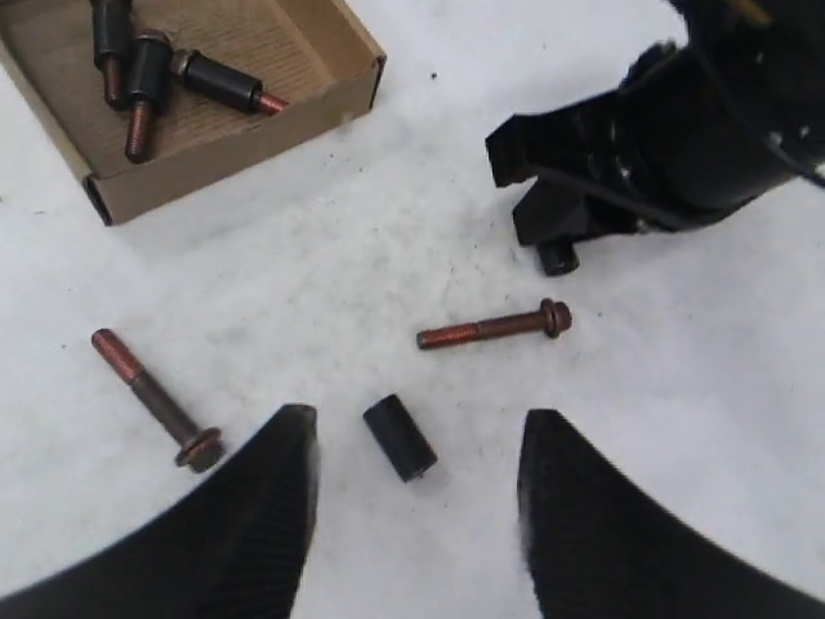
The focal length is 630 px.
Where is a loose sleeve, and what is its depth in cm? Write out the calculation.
Location: (401, 440)
Opposite edges: (377, 402), (422, 473)
Size in pixels = √((422 − 377)² + (473 − 402)²) = 84 px
Physical size ≈ 3.4 cm
Depth = focal length × physical size ÷ size in pixels = 630 × 3.4 ÷ 84 = 25.5 cm
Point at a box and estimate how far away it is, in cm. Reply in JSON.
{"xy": [232, 143], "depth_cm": 29.7}
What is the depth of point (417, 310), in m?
0.308
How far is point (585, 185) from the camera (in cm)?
23.4
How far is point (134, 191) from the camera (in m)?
0.284
